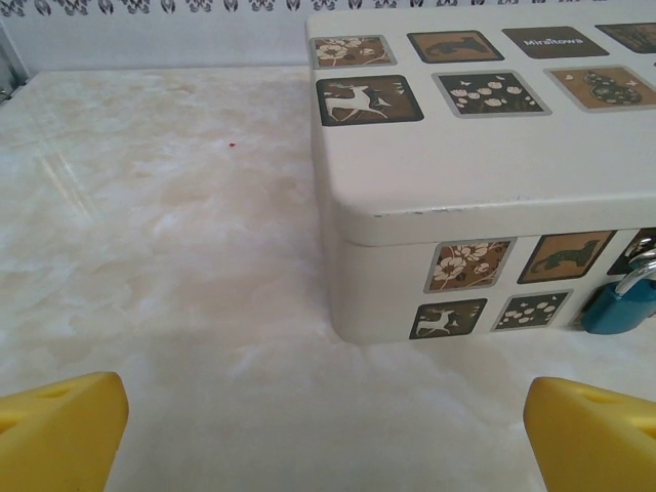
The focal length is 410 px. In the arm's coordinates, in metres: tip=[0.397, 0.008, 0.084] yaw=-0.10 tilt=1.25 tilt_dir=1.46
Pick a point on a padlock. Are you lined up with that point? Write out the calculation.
Padlock: at (620, 301)
Going straight down, the gripper lands at: (320, 485)
Offset right in the image ≈ 0.121 m
Offset up in the image ≈ 0.057 m
Image right, in the arm's axes = (cos(yaw), sin(yaw)) = (cos(-0.10), sin(-0.10)) = (0.995, -0.100)
Image up, in the arm's axes = (-sin(yaw), cos(yaw)) = (0.100, 0.995)
Move = offset right × image right + offset up × image up = 0.121 × (0.995, -0.100) + 0.057 × (0.100, 0.995) = (0.126, 0.045) m
New position = tip + move = (0.397, 0.008) + (0.126, 0.045) = (0.523, 0.053) m
Distance to move = √(0.126² + 0.045²) = 0.134 m
Lined up (within 0.02 m)? 0.134 ≥ 0.02, so no
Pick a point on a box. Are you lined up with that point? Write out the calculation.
Box: at (461, 174)
Going straight down, the gripper lands at: (320, 485)
Offset right in the image ≈ 0.045 m
Offset up in the image ≈ 0.068 m
Image right, in the arm's axes = (cos(yaw), sin(yaw)) = (cos(-0.10), sin(-0.10)) = (0.995, -0.100)
Image up, in the arm's axes = (-sin(yaw), cos(yaw)) = (0.100, 0.995)
Move = offset right × image right + offset up × image up = 0.045 × (0.995, -0.100) + 0.068 × (0.100, 0.995) = (0.052, 0.063) m
New position = tip + move = (0.397, 0.008) + (0.052, 0.063) = (0.449, 0.071) m
Distance to move = √(0.052² + 0.063²) = 0.082 m
Lined up (within 0.02 m)? 0.082 ≥ 0.02, so no
